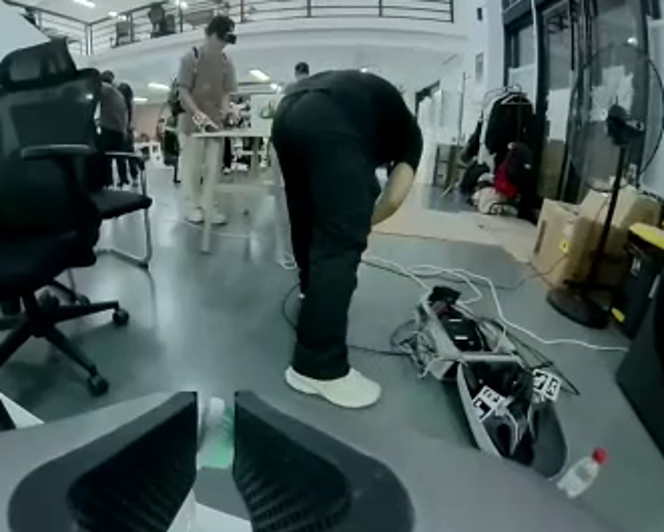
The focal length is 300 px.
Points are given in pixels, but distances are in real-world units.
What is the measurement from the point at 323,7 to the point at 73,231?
5.681m

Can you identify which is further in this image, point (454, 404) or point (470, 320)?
point (470, 320)

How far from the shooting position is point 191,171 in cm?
214.9

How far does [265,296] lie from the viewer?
4.798 feet

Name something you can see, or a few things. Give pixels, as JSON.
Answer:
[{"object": "toothbrush", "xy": [207, 442]}]

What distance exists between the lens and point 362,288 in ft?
5.581

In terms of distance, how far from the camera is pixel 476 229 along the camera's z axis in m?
3.058

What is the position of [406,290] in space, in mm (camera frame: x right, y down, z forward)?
(409, 131, 1755)

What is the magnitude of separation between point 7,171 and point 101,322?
0.721m

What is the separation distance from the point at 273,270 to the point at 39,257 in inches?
50.74

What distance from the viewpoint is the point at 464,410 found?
999 mm

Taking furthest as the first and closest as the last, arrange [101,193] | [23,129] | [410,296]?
[410,296], [101,193], [23,129]

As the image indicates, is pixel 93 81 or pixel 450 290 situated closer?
pixel 93 81

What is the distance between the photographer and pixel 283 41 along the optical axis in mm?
4541

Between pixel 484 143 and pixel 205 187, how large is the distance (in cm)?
349.4

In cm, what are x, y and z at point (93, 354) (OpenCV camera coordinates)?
(-81.6, 34.3, 83.2)

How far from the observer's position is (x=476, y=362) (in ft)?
3.394

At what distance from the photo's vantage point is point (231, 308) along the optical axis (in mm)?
1318
